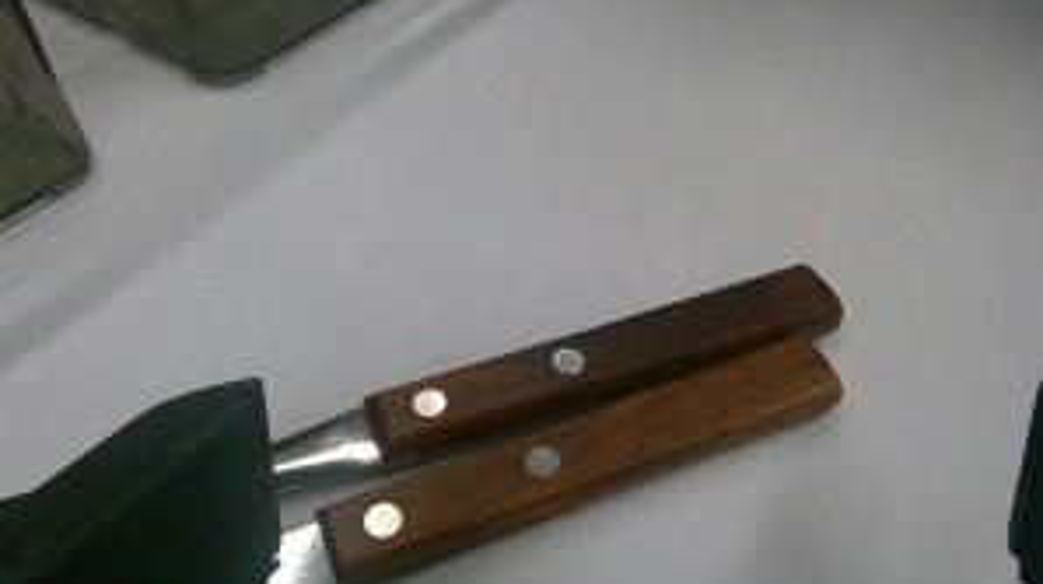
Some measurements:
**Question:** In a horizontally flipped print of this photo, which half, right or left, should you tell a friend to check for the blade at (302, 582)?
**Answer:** right

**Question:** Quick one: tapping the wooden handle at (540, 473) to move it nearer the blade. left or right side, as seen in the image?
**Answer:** right

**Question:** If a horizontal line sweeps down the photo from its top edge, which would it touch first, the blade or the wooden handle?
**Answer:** the wooden handle

